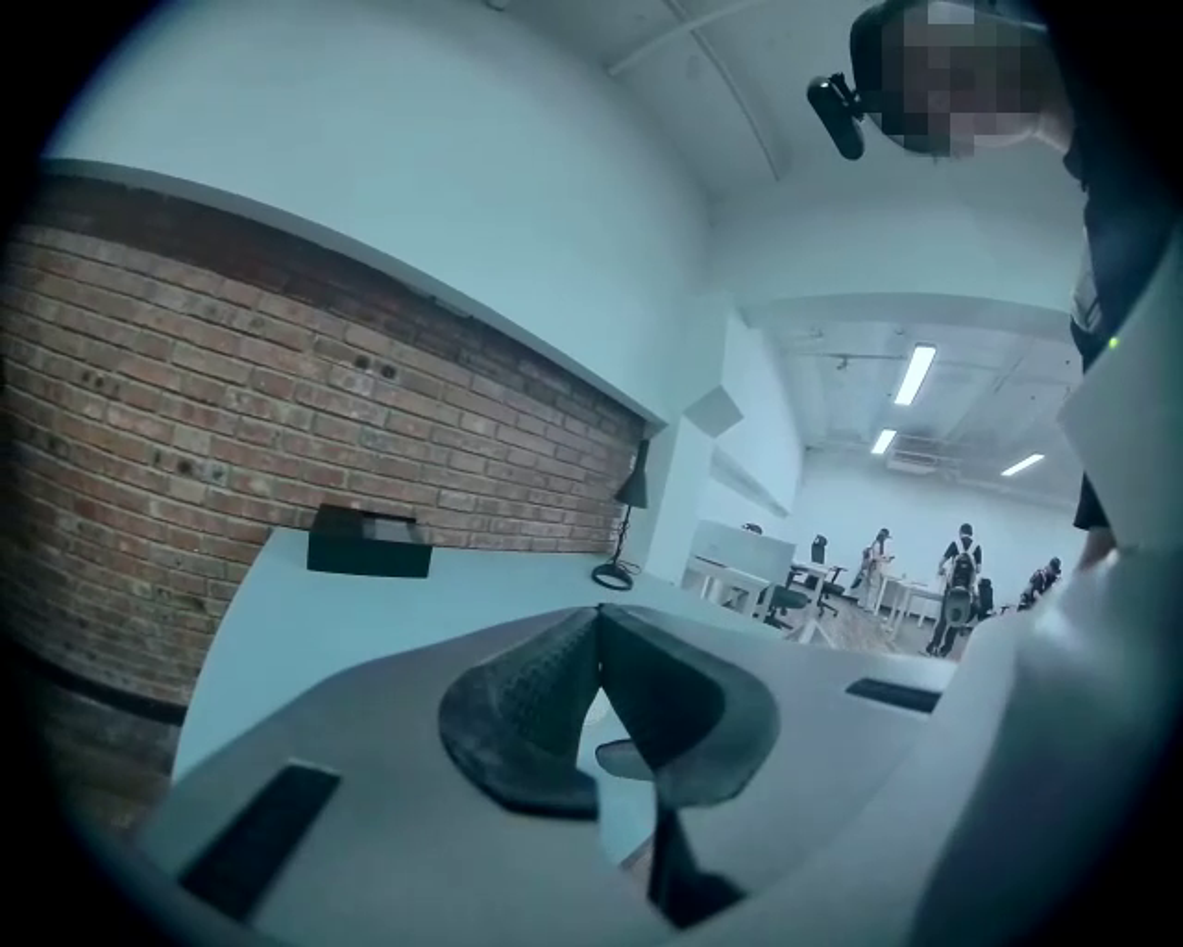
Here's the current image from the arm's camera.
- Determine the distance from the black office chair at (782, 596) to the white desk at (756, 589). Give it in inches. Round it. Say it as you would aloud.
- Fifty-four inches
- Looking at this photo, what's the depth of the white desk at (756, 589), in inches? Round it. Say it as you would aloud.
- Fifty-two inches
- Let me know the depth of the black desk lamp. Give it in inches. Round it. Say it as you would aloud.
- Thirty-six inches
